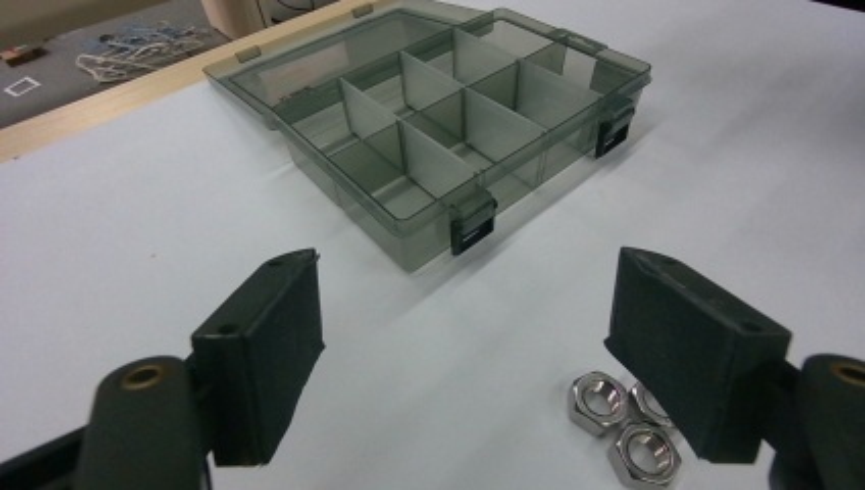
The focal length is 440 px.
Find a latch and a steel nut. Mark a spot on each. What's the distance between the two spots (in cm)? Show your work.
Latch: pixel (472, 213), depth: about 21.2 cm
Steel nut: pixel (643, 454), depth: about 16.7 cm
Difference in the image plane: about 11.3 cm
Depth difference = 21.2 - 16.7 = 4.5 cm
Straight-line distance = sqrt(difference in the image plane^2 + depth difference^2) = sqrt(11.3^2 + 4.5^2) = 12.2 cm
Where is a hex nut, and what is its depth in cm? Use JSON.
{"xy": [647, 413], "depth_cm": 16.6}
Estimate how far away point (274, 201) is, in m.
0.27
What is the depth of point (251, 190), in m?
0.28
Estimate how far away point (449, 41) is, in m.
0.32
